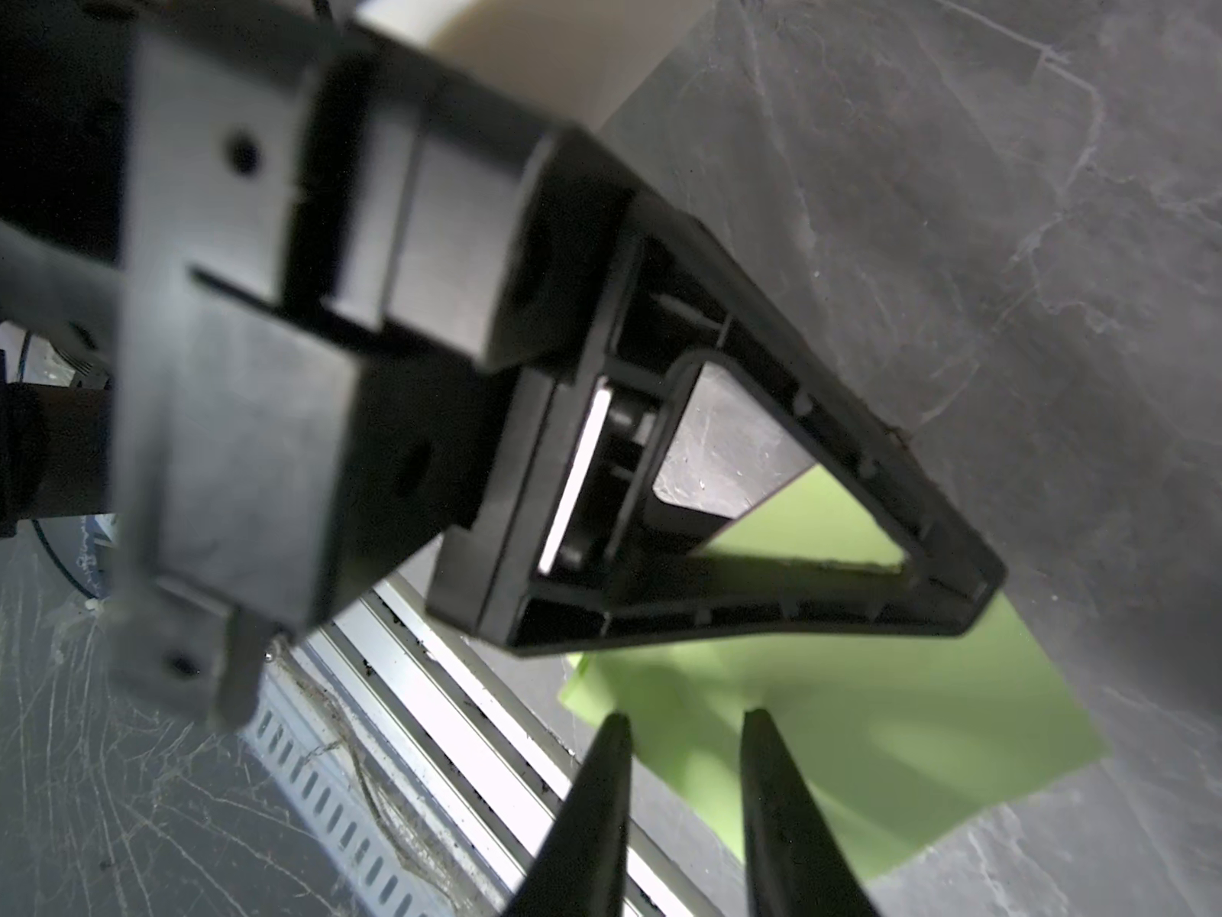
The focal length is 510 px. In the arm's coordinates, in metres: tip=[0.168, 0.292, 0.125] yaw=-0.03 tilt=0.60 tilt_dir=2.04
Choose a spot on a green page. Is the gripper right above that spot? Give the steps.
Green page: at (926, 730)
Spot straight below the gripper: (763, 602)
Gap right in the picture ≈ 0.044 m
Gap up in the picture ≈ 0.001 m
Picture right, in the arm's axes = (cos(yaw), sin(yaw)) = (cos(-0.03), sin(-0.03)) = (1.000, -0.030)
Picture up, in the arm's axes = (-sin(yaw), cos(yaw)) = (0.030, 1.000)
Move = gap right · picture right + gap up · picture up = 0.044 · (1.000, -0.030) + 0.001 · (0.030, 1.000) = (0.044, 0.000) m
Target = tip + move = (0.168, 0.292) + (0.044, 0.000) = (0.212, 0.292) m
Distance to move = √(0.044² + 0.000²) = 0.044 m
Lined up (within 0.02 m)? 0.044 ≥ 0.02, so no
